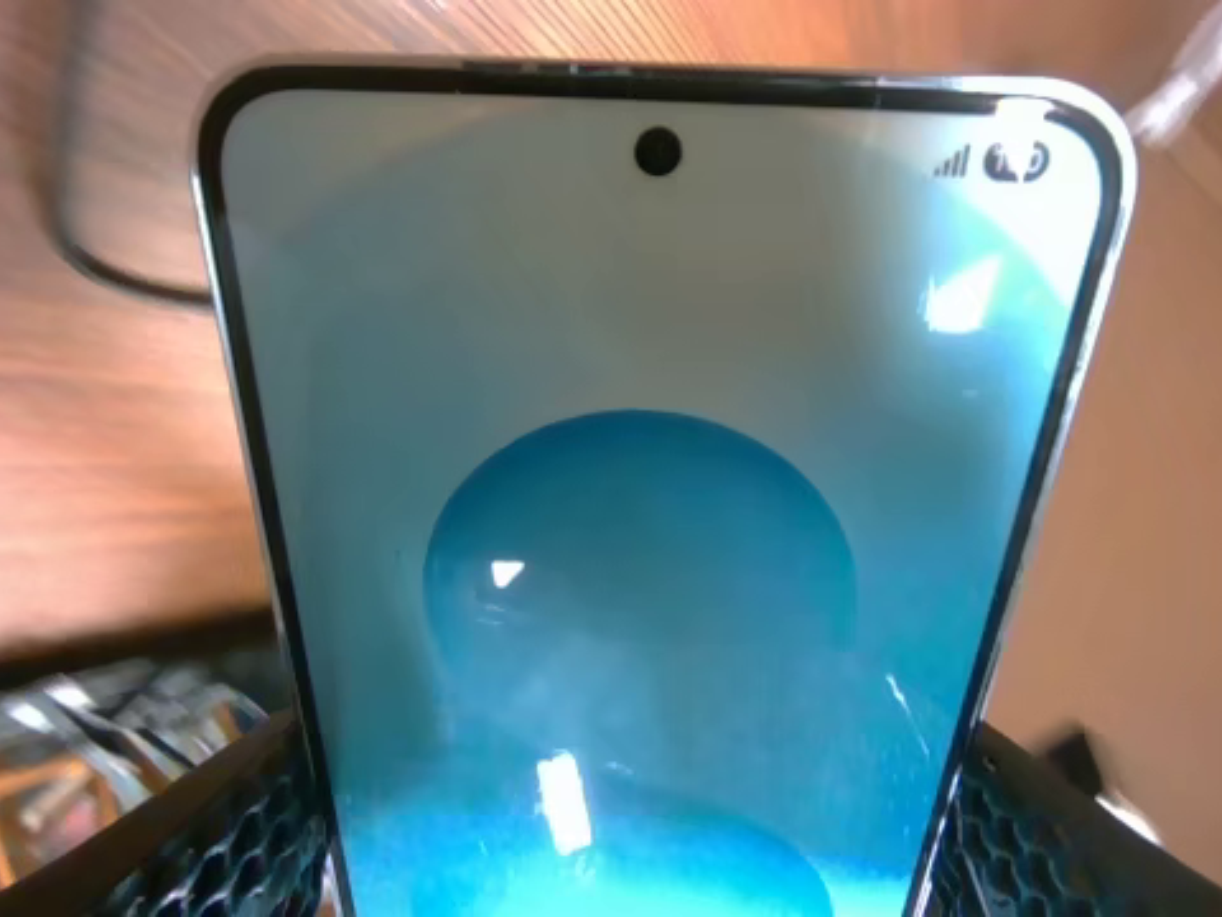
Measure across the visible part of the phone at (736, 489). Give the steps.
Actual size: about 6.8 cm
Endpoints: (255, 489), (1045, 489)
Size in pixels = 1045 - 255 = 790 px
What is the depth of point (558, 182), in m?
0.060
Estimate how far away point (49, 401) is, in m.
0.245
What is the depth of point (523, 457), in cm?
7.0
